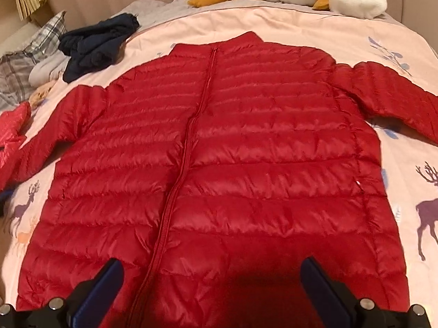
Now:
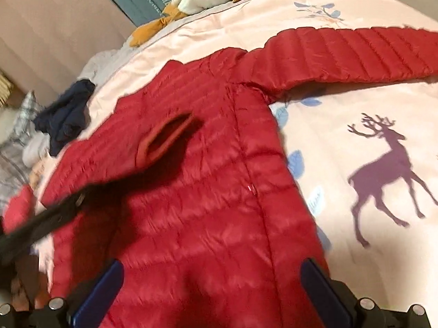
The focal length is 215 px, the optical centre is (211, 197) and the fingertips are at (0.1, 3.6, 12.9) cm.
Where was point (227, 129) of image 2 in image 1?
[342, 125]
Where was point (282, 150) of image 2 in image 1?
[381, 164]
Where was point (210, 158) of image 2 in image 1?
[325, 144]
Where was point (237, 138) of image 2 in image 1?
[353, 138]
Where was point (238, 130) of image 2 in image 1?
[353, 131]
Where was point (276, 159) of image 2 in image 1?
[378, 170]
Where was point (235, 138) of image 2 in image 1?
[351, 137]
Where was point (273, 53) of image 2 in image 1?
[371, 79]
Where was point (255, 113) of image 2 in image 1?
[361, 123]
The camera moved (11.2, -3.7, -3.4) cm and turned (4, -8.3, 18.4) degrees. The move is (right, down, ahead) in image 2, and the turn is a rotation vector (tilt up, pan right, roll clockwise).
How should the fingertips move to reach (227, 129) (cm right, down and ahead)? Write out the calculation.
Match in image 1: (342, 125)
Lens distortion: too large to triangulate
Depth by eye: about 20.3 cm
Right of the camera: about 1.5 cm
Down from the camera: about -6.6 cm
Offset = (right, down, depth) - fingertips = (1.5, -6.6, 20.3) - (0.1, 3.6, 12.9) = (1.4, -10.2, 7.4) cm
Is that point where the fingertips would close? no
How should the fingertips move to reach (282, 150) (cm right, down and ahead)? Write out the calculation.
Match in image 1: (381, 164)
Lens distortion: too large to triangulate
Depth by eye: about 17.5 cm
Right of the camera: about 6.1 cm
Down from the camera: about -4.1 cm
Offset = (right, down, depth) - fingertips = (6.1, -4.1, 17.5) - (0.1, 3.6, 12.9) = (6.0, -7.7, 4.6) cm
Is that point where the fingertips would close? no
